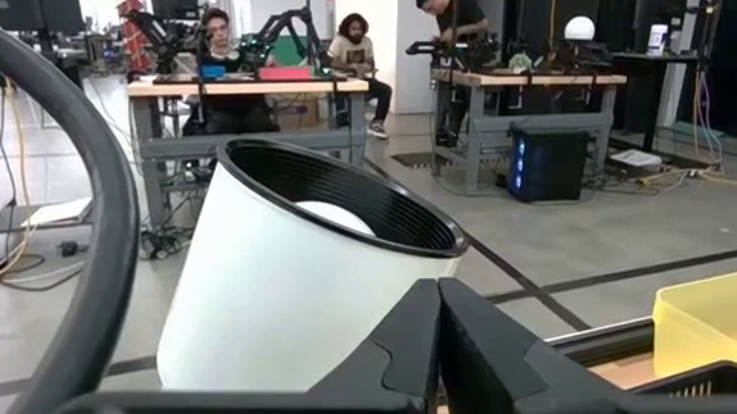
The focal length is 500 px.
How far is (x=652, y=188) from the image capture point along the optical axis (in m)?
3.710

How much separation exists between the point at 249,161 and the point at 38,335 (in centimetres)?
225.3

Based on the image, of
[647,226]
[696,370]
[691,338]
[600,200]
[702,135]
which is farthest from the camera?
[702,135]

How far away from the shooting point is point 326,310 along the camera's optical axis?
16.4 cm

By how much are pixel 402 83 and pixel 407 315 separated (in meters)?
5.849

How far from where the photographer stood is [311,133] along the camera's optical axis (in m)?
2.934

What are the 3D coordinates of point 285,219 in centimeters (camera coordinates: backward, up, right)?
(-15.9, -0.4, -2.6)

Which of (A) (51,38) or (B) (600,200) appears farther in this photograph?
(B) (600,200)

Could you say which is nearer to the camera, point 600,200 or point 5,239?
point 5,239

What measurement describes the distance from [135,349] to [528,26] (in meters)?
3.101

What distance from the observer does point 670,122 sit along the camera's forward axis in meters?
5.298

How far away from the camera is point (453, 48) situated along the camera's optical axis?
3.485 meters

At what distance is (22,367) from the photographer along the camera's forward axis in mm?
1817

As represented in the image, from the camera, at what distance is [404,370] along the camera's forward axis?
0.065 m

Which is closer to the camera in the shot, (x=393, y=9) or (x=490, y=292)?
(x=490, y=292)

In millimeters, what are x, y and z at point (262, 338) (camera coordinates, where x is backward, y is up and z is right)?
(-165, -43, -35)

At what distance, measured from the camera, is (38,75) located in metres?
0.085

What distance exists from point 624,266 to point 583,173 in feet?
3.578

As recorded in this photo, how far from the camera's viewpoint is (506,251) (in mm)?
2698

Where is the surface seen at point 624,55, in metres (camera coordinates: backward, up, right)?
(-3.424, 1.079, 1.827)

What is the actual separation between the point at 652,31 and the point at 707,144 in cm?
216.7

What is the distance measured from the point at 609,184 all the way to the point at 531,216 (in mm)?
1025

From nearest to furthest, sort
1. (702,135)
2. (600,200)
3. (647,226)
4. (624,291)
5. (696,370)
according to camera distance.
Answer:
(696,370) < (624,291) < (647,226) < (600,200) < (702,135)
